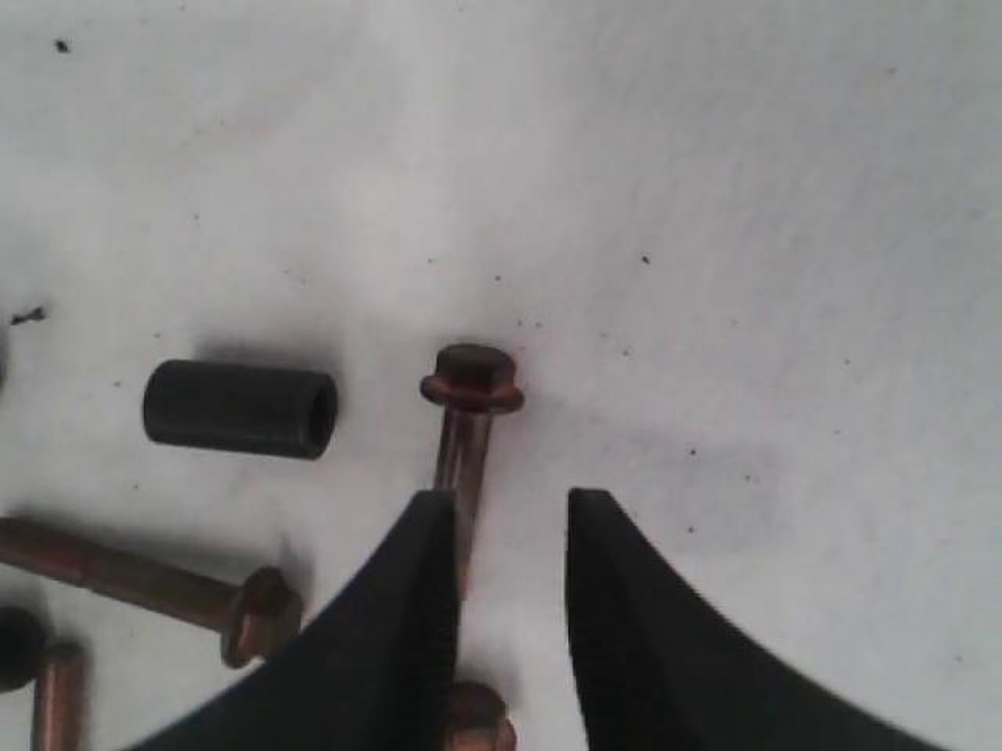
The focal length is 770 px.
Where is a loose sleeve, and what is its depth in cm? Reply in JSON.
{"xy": [240, 407], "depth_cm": 15.2}
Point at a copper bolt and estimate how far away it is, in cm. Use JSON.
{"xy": [472, 410], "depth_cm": 15.2}
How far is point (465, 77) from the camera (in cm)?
15.5
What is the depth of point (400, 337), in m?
0.16
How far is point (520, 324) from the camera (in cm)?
15.9
